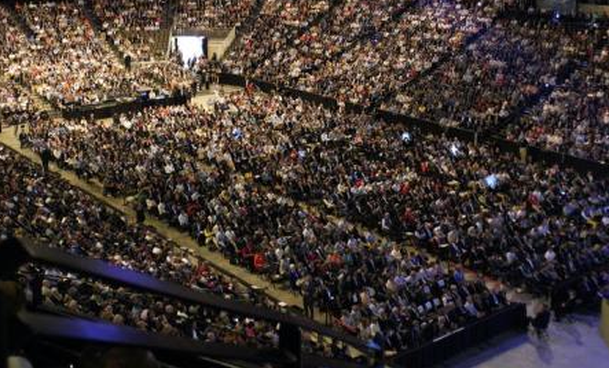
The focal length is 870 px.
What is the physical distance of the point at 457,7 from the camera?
3654cm

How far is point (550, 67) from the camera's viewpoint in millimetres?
30472

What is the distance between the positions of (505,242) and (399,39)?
1776 cm

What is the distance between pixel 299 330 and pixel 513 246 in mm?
17014

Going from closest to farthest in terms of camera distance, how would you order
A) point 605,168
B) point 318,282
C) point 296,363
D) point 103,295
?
point 296,363 → point 103,295 → point 318,282 → point 605,168

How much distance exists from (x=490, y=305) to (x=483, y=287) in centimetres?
36

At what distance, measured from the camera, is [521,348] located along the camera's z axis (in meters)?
17.1

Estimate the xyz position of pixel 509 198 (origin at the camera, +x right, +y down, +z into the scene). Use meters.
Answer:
(4.91, 0.31, 21.97)

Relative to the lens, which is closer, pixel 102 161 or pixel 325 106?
pixel 102 161

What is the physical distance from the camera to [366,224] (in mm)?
22196

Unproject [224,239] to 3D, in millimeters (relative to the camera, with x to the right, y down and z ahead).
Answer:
(-1871, 1287, 20225)

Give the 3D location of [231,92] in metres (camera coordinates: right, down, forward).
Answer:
(-3.18, -3.98, 37.48)

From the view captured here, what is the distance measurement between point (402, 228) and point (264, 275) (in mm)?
3819

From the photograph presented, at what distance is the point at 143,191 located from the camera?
22956 millimetres

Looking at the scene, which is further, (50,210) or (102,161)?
(102,161)

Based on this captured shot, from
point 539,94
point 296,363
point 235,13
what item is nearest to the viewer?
point 296,363

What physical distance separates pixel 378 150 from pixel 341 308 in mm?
10168

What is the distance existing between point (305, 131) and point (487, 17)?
10.9 meters

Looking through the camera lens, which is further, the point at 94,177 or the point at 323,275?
the point at 94,177

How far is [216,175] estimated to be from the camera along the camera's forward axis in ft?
80.8

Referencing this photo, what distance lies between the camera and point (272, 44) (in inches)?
1556

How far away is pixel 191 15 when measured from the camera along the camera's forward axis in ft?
142

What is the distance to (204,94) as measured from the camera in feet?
124
